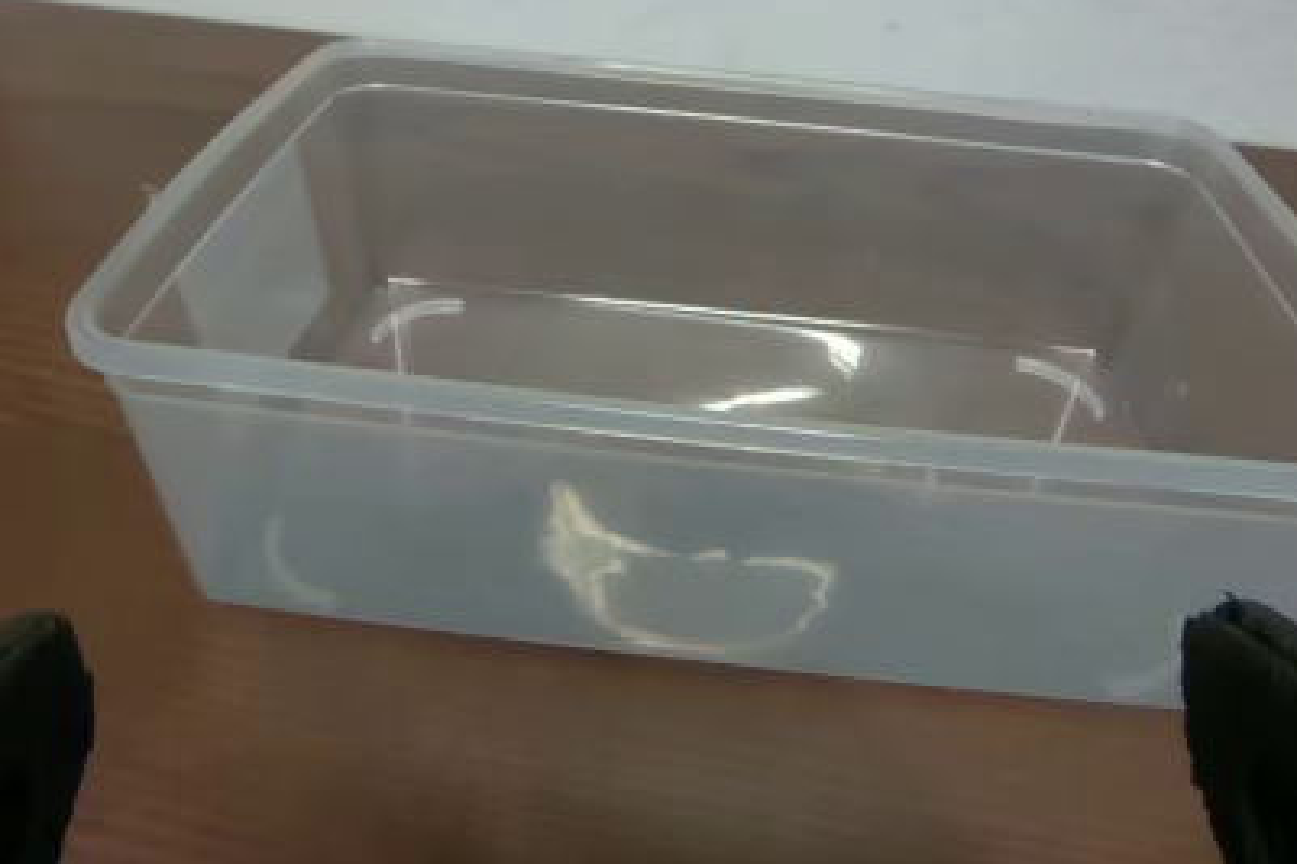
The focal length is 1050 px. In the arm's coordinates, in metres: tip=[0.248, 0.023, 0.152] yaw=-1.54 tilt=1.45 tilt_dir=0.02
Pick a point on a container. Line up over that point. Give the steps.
Container: at (632, 360)
Where the gripper would land: below the image
Error right in the image ≈ -0.002 m
Error up in the image ≈ 0.257 m
Image right, in the arm's axes = (cos(yaw), sin(yaw)) = (cos(-1.54), sin(-1.54)) = (0.031, -1.000)
Image up, in the arm's axes = (-sin(yaw), cos(yaw)) = (1.000, 0.031)
Move = error right × image right + error up × image up = -0.002 × (0.031, -1.000) + 0.257 × (1.000, 0.031) = (0.257, 0.010) m
Goal = tip + move = (0.248, 0.023) + (0.257, 0.010) = (0.505, 0.033) m
Distance to move = √(0.257² + 0.010²) = 0.257 m
Lined up already (within 0.02 m)? 0.257 ≥ 0.02, so no
